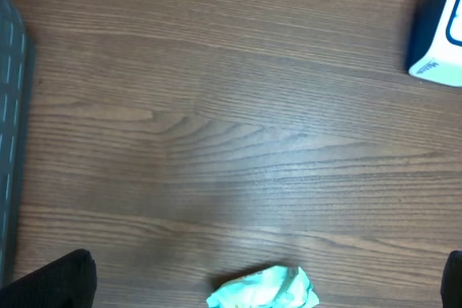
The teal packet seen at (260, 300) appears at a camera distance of 348 millimetres.
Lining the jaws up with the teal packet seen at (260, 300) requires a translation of 3 millimetres left and 221 millimetres down.
